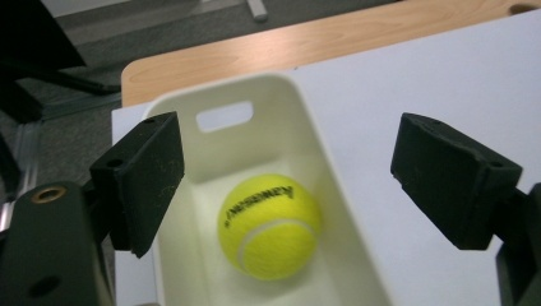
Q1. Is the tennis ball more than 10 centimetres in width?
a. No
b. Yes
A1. a

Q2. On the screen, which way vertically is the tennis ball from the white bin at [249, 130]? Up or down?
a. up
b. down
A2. b

